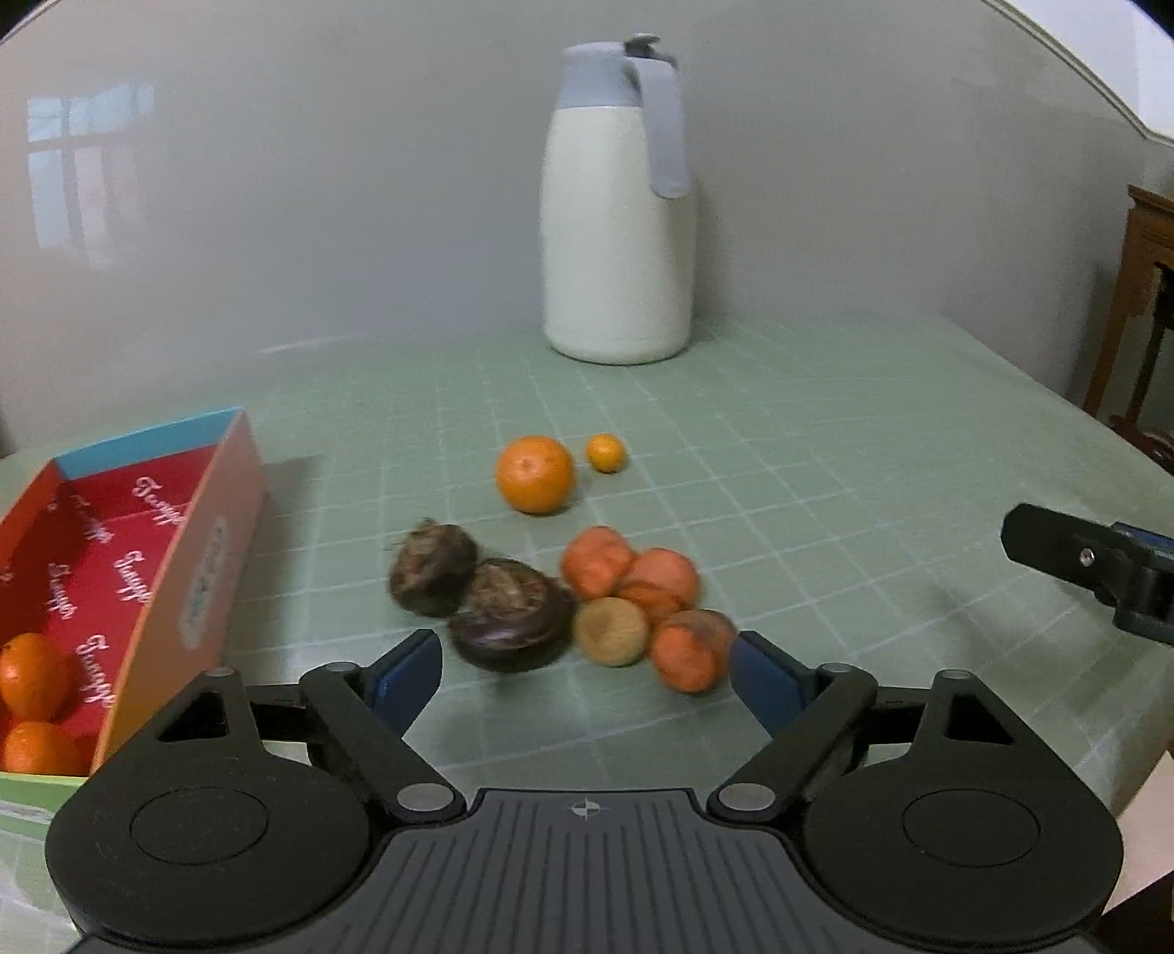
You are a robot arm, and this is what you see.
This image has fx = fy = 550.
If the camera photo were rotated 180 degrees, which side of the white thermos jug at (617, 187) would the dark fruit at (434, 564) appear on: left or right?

Right.

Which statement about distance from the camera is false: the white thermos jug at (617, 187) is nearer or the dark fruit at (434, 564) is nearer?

The white thermos jug is nearer.

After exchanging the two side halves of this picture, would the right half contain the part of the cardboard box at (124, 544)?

Yes.

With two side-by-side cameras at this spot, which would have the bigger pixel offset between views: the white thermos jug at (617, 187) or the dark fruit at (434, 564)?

The dark fruit.

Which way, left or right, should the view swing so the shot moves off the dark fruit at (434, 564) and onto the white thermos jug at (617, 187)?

Right.

